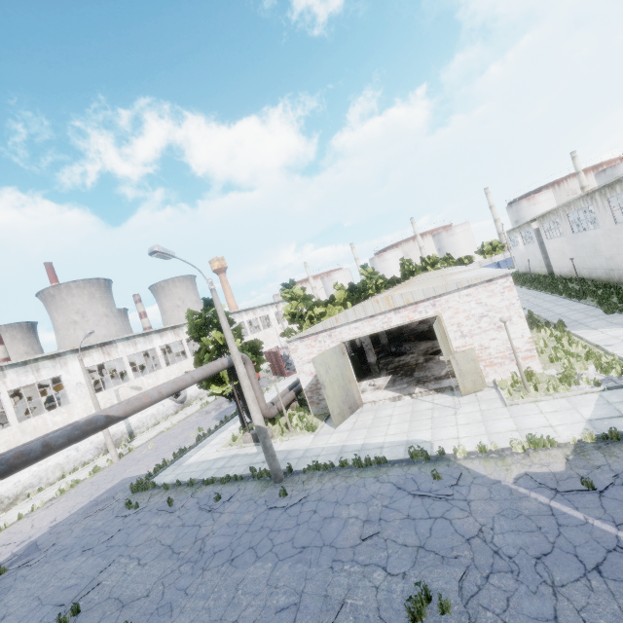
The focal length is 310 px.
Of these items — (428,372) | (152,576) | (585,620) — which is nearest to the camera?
(585,620)

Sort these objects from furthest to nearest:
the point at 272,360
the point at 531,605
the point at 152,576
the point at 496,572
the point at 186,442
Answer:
the point at 272,360 → the point at 186,442 → the point at 152,576 → the point at 496,572 → the point at 531,605

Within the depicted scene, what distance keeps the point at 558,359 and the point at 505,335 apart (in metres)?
2.94

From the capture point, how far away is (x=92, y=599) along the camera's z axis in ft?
32.4

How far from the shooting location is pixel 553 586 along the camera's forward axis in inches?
232

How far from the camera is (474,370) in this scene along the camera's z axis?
1484cm

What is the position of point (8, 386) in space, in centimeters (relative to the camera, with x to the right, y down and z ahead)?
(-2294, 571, 2356)

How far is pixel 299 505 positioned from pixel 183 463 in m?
11.2

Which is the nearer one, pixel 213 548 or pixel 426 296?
pixel 213 548

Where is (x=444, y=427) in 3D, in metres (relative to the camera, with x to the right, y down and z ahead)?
(5.49, 4.80, 12.86)

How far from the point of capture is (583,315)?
20.9 meters

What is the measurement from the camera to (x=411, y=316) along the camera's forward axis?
16656 millimetres

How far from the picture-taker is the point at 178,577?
9.52 metres

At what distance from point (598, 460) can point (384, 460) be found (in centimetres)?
622

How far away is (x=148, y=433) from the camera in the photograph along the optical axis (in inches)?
1203

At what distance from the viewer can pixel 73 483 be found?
870 inches

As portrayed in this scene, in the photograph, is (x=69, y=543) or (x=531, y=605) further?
(x=69, y=543)

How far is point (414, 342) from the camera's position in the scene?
98.6 feet

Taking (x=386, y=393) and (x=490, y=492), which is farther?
(x=386, y=393)

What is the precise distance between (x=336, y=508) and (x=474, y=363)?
30.4 ft

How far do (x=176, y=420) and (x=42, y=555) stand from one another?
18.7 metres

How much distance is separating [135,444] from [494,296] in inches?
1201

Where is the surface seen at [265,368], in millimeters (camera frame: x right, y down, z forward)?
(-6963, 8575, 46906)
